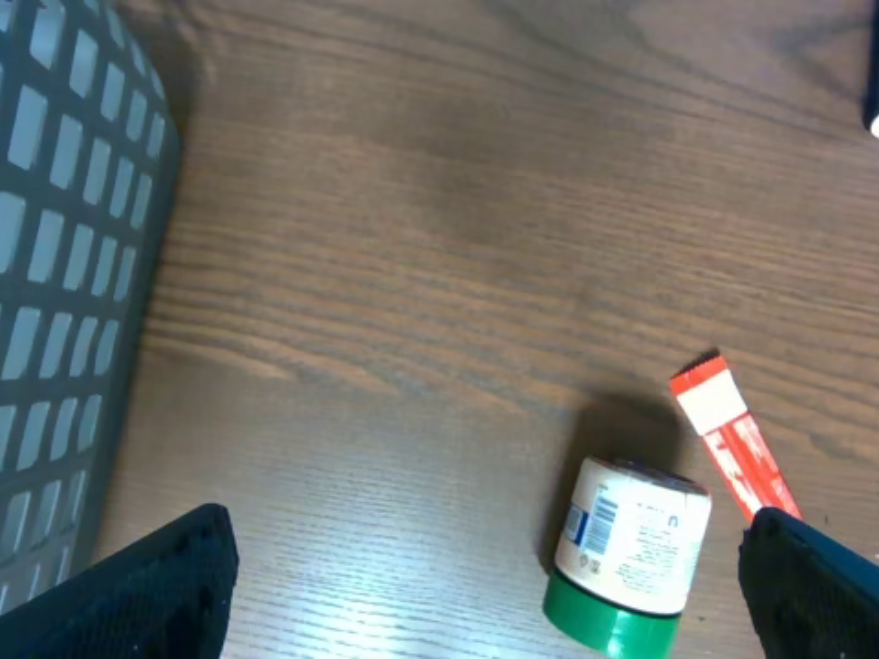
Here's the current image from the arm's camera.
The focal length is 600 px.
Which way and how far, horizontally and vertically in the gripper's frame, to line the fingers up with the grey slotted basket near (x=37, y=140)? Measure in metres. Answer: Shift 0.153 metres left and 0.042 metres up.
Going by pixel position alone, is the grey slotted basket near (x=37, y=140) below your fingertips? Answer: No.
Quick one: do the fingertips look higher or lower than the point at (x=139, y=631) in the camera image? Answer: The fingertips are higher in the camera image.
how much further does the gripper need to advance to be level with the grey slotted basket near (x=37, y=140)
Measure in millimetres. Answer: It's 139 millimetres.
